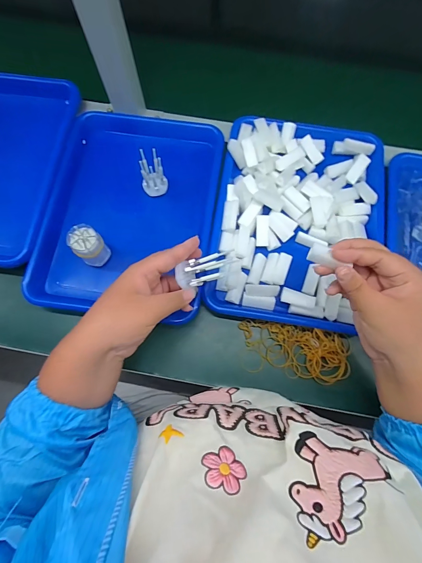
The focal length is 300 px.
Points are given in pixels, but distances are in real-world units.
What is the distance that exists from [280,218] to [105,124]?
0.331 meters

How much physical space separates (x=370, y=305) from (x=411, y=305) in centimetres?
3.9

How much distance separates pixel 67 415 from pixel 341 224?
430mm

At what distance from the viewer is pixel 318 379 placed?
1.362 ft

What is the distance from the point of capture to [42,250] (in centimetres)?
44.7

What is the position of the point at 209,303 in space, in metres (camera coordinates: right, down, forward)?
(-0.002, 0.031, 0.427)

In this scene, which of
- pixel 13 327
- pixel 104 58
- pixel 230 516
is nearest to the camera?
pixel 230 516

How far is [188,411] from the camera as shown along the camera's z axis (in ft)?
0.973

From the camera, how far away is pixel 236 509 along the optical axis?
21.7 cm

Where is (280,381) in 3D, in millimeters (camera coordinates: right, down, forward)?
(96, 138, 420)

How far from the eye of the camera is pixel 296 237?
0.469 meters

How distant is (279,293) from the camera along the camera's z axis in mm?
436

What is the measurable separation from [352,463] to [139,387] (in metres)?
0.391

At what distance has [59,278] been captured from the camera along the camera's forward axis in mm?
454

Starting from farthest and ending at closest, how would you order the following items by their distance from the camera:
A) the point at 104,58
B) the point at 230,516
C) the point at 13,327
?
the point at 13,327, the point at 104,58, the point at 230,516

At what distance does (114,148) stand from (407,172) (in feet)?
1.617

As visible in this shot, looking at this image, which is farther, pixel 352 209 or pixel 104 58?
pixel 352 209

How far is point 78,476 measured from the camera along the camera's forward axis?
21.5cm

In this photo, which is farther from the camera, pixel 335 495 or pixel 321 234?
pixel 321 234

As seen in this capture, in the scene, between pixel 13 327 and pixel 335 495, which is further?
pixel 13 327

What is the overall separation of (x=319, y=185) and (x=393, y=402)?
310 mm

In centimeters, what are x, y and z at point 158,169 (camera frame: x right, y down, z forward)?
(-8.1, -17.1, 46.7)

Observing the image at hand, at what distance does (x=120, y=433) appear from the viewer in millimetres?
266
